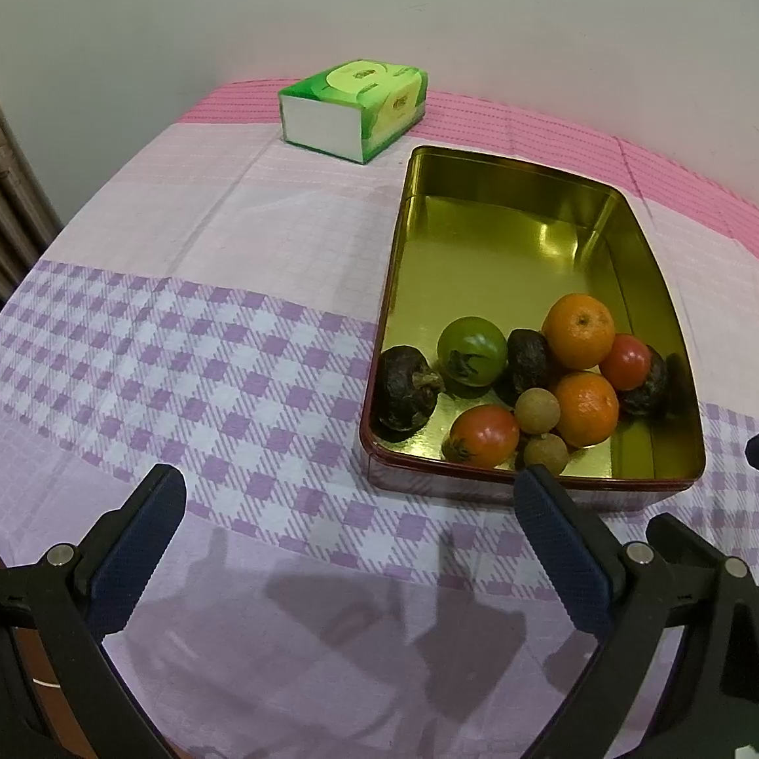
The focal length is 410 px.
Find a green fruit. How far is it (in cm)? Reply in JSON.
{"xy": [470, 346], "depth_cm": 19.8}
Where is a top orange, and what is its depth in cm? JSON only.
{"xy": [579, 325], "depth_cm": 17.4}
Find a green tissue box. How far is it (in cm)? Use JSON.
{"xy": [350, 110], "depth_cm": 30.3}
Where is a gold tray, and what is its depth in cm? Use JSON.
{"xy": [496, 237], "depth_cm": 28.5}
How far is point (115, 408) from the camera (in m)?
0.22
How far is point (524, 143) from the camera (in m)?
0.38
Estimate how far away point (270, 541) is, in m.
0.18
